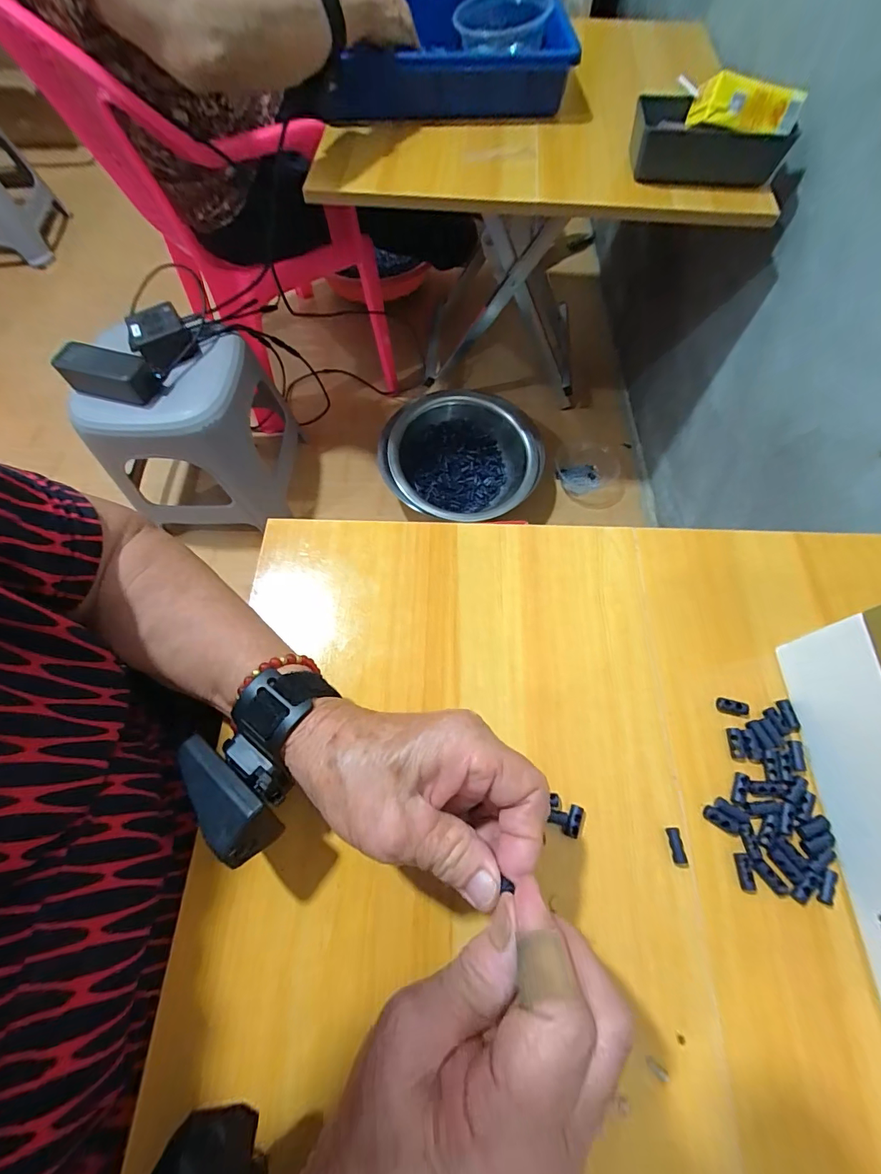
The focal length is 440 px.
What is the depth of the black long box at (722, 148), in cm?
54.9
